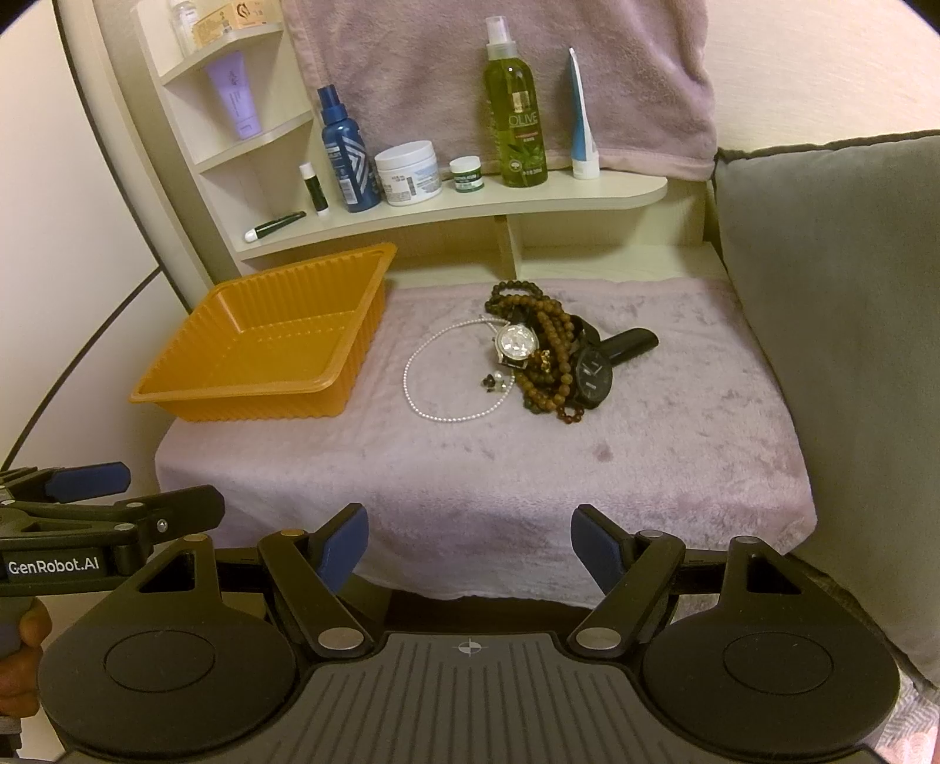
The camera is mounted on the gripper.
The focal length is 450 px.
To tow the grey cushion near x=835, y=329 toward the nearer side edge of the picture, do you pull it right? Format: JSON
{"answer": "yes"}
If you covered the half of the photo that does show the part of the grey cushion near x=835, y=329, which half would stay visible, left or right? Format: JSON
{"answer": "left"}
